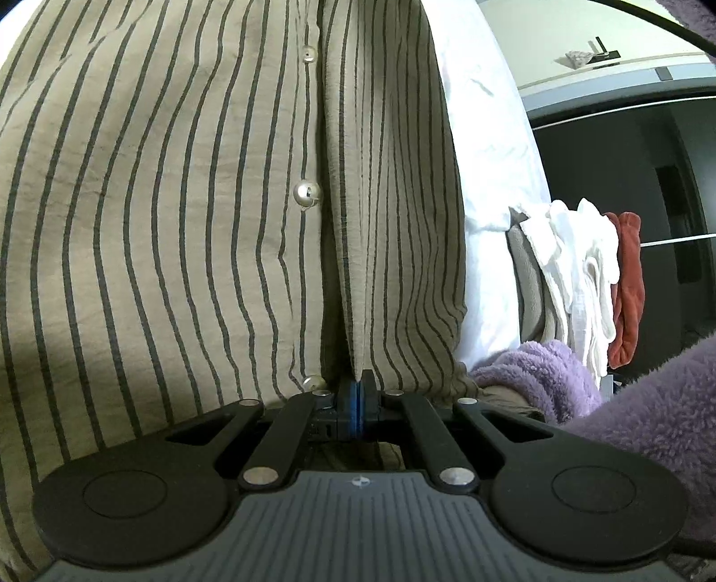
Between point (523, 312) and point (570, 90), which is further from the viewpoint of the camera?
point (570, 90)

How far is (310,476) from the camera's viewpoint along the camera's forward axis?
6.0cm

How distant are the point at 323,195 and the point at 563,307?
37.0 cm

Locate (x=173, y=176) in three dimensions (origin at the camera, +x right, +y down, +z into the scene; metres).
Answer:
(-0.065, -0.044, 0.096)

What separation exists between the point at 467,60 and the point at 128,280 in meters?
0.54

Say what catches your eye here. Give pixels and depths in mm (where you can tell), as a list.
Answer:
- white sheet (492, 179): 375 mm
- fluffy purple sleeve (649, 425)
- pearly buttons (308, 194): 140 mm

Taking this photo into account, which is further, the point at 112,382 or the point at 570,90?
the point at 570,90

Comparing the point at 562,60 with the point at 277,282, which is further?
the point at 562,60

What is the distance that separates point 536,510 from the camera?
1.79 inches

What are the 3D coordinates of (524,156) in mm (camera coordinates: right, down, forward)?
(318, -287, 554)

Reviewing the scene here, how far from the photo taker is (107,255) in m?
0.08

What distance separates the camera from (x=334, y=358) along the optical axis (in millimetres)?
147

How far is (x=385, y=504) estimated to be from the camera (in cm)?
5.3

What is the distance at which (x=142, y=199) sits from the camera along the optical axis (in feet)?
0.29

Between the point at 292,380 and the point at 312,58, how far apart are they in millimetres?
162

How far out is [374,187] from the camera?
0.547 ft

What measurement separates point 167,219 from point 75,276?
0.04 m

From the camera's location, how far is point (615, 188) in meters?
1.19
